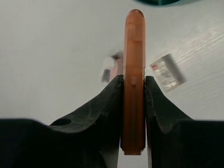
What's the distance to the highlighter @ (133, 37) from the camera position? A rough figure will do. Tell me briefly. Roughly 13 cm from the viewpoint.
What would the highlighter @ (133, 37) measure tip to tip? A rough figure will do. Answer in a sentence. It's 8 cm long.
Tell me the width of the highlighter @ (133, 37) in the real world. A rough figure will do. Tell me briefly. Just about 1 cm.
